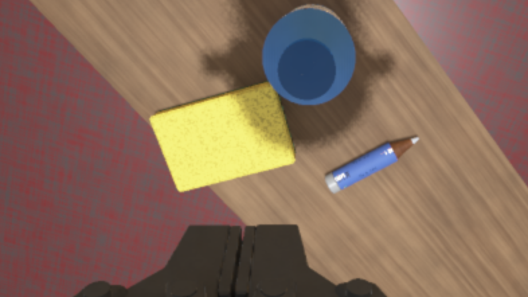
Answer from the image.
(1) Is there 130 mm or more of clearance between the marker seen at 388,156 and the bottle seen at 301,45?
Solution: no
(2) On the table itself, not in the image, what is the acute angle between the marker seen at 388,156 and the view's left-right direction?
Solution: ~32 deg
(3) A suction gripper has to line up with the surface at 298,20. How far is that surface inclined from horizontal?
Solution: ~65 deg
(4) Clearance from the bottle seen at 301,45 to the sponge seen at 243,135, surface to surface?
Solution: ~16 mm
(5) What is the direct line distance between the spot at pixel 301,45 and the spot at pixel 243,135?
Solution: ~169 mm
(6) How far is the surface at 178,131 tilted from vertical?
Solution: ~90 deg
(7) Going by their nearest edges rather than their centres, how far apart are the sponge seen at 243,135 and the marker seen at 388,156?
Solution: ~32 mm
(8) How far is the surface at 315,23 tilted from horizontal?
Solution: ~65 deg
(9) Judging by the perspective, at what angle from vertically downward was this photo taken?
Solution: ~18 deg
